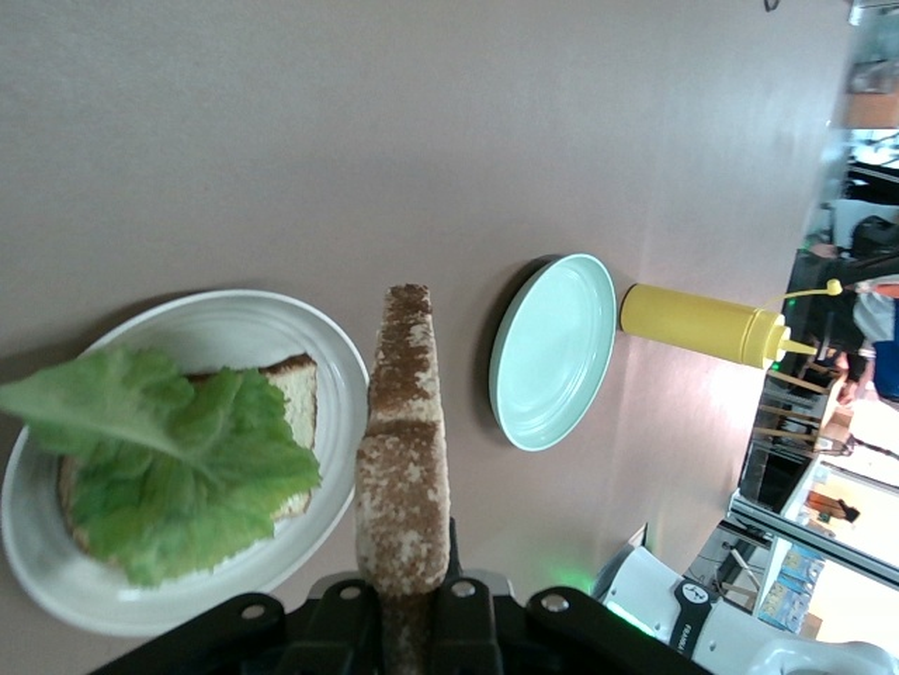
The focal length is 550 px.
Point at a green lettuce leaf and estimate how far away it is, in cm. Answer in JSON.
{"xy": [169, 464], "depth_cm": 25.0}
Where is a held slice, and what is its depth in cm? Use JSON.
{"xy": [405, 480], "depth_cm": 11.5}
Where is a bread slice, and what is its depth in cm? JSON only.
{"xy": [294, 400], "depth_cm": 33.5}
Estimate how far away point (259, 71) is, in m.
0.28
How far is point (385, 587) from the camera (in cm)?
11.2
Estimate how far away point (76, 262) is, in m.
0.25
